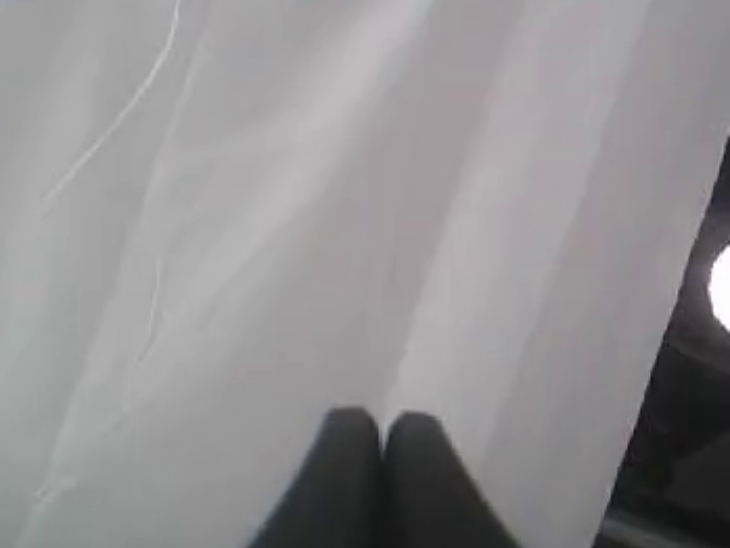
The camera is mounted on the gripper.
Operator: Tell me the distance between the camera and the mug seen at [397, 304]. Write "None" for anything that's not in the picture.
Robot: None
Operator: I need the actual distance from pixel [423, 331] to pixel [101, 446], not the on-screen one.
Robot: ~230 mm
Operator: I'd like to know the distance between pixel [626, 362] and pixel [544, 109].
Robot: ~189 mm
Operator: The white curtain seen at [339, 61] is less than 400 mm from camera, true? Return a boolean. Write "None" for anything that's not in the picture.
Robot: False
